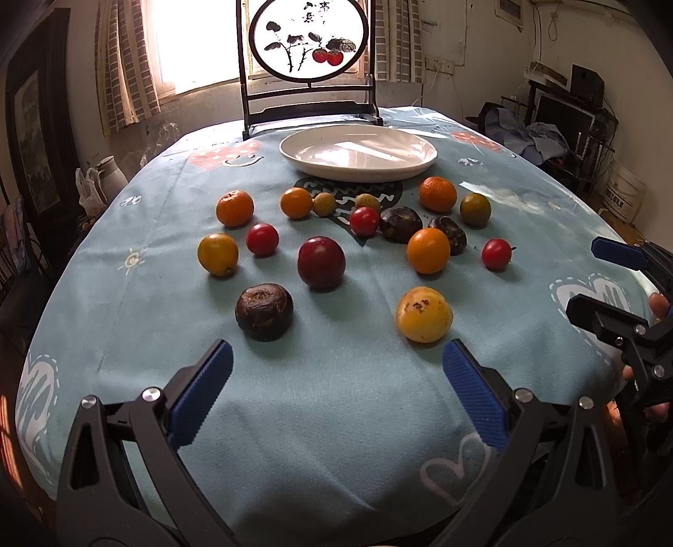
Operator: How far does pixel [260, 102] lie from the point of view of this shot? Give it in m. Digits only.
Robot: 1.038
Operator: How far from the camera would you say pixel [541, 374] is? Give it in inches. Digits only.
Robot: 4.8
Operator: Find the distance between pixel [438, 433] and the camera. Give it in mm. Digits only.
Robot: 108
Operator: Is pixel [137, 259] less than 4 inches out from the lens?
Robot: No
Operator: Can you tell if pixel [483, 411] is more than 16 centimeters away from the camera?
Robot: No
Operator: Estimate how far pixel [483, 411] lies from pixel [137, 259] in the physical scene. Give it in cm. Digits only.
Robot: 33.3
